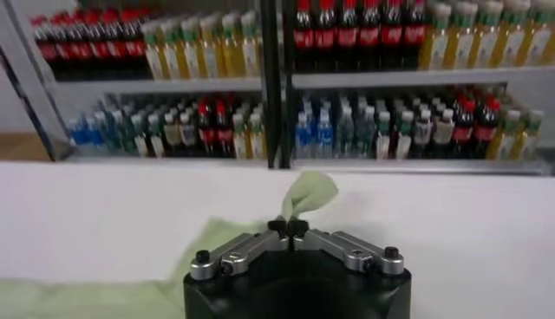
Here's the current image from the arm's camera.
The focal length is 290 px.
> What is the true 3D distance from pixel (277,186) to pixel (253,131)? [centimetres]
Estimated: 80.2 centimetres.
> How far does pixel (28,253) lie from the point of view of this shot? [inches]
11.0 inches from the camera.
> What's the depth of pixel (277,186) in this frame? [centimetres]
That's 34.6 centimetres.
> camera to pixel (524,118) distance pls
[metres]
About 0.978 metres.
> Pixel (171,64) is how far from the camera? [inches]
41.4 inches or so.
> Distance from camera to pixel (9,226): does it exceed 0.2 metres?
yep
